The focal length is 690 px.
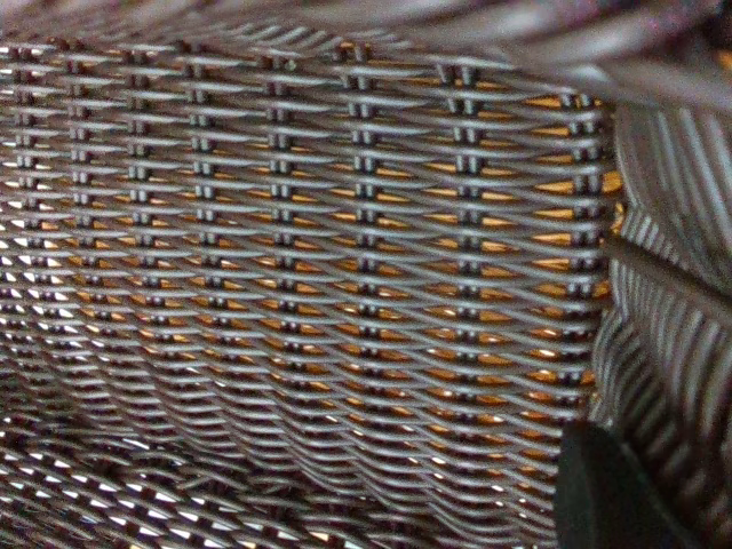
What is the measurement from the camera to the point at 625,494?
98 millimetres

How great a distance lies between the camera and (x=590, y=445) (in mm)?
112

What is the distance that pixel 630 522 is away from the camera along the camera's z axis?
0.300ft

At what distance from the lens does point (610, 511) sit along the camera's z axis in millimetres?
94

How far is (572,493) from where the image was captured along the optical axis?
107 mm

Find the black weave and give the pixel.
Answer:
[321,252]

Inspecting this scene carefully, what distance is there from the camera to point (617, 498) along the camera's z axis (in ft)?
0.319
